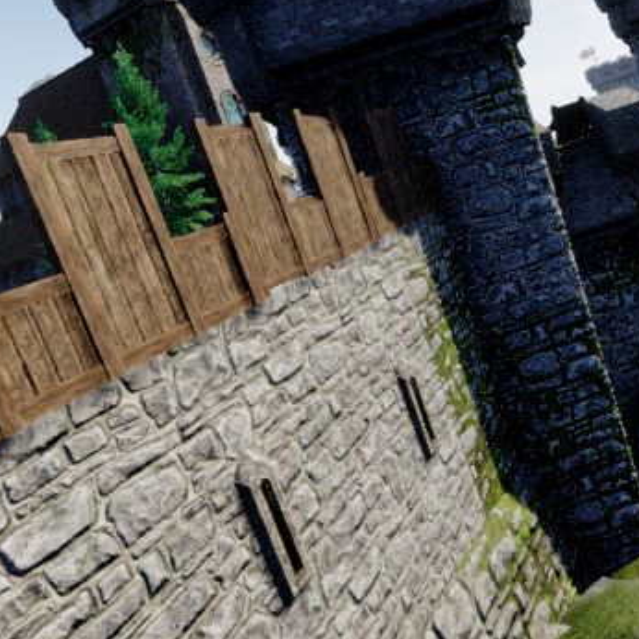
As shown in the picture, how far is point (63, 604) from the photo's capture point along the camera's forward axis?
517cm

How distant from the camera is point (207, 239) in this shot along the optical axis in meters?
6.74

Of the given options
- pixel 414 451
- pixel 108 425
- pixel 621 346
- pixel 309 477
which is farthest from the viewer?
pixel 621 346

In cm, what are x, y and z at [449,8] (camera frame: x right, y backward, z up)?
(245, -1041, 591)

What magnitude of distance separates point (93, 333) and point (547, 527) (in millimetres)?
10467

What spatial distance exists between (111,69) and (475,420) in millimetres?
33986

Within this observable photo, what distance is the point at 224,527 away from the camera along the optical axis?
6.42m

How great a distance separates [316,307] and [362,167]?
187 inches

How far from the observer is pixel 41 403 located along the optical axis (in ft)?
17.1

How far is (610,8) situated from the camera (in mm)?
23390

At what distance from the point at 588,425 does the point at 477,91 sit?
7660 millimetres

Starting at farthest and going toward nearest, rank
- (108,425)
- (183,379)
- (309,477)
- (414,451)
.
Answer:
(414,451)
(309,477)
(183,379)
(108,425)

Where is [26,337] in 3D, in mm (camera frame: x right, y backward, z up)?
(-2240, -5199, -95)

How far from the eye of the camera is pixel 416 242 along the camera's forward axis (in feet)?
34.9

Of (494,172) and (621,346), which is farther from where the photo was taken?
(621,346)

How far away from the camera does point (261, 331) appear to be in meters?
7.22

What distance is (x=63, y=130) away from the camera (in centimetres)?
4099

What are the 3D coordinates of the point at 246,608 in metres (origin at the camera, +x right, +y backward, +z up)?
(-0.65, -6.49, -2.84)

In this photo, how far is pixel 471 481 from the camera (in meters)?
10.8

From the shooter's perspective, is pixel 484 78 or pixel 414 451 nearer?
pixel 414 451

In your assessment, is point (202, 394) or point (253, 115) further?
point (253, 115)

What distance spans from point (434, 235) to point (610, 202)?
25.9ft

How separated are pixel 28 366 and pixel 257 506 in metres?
2.73
